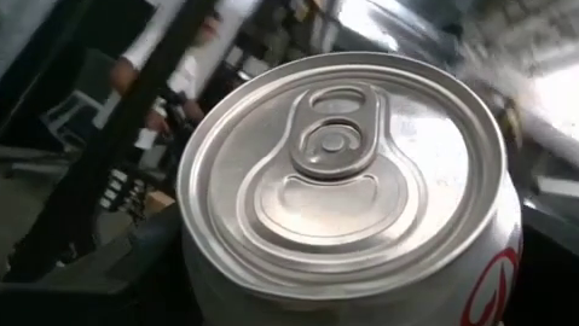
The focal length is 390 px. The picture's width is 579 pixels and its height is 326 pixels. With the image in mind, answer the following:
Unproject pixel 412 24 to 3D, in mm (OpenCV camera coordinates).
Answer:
(1307, -1463, 3974)

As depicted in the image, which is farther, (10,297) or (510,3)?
(510,3)

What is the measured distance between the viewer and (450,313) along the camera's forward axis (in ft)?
0.218

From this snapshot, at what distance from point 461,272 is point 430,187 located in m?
0.015

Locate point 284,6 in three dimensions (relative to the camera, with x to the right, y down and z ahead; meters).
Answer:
(-0.040, -1.478, 3.627)

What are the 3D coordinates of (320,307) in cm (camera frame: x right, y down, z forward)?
(0.5, 2.3, 6.3)

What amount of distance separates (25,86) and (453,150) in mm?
3634

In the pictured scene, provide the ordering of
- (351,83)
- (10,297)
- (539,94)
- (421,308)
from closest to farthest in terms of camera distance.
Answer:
(10,297), (421,308), (351,83), (539,94)

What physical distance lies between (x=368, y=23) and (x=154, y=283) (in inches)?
165.94

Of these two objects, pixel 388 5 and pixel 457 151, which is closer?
pixel 457 151

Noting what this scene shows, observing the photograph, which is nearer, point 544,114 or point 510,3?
point 510,3

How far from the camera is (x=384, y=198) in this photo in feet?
0.228

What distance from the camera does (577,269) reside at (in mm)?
63

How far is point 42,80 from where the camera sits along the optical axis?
10.097ft

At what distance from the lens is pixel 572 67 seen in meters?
3.113

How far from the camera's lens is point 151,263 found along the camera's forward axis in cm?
6.7

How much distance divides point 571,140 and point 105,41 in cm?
430.8

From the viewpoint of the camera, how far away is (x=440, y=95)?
8.2cm

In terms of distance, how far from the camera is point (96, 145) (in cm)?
59.4

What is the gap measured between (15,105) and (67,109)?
33.5cm

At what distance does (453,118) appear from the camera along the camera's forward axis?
0.255 ft

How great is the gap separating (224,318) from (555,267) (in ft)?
0.198

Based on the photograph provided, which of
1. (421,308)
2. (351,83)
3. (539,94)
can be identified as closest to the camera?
(421,308)
